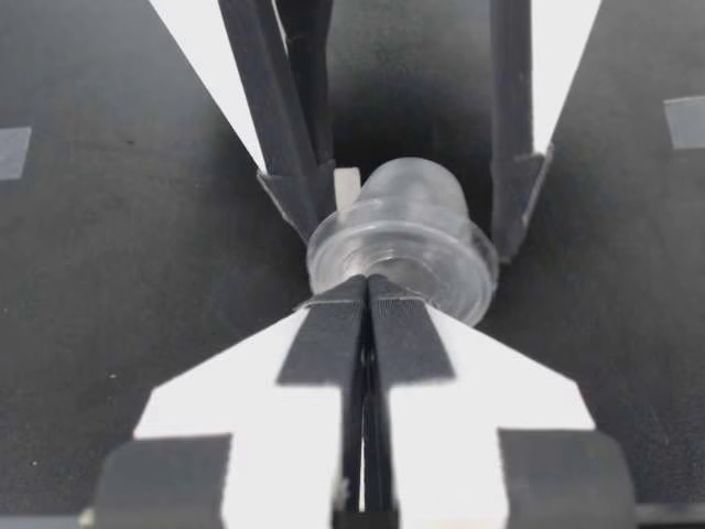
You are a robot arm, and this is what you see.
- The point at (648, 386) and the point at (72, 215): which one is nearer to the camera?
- The point at (648, 386)
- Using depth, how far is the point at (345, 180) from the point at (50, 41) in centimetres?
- 11.3 cm
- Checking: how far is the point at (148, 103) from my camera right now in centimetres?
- 21.7 cm
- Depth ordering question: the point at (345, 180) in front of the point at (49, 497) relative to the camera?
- No
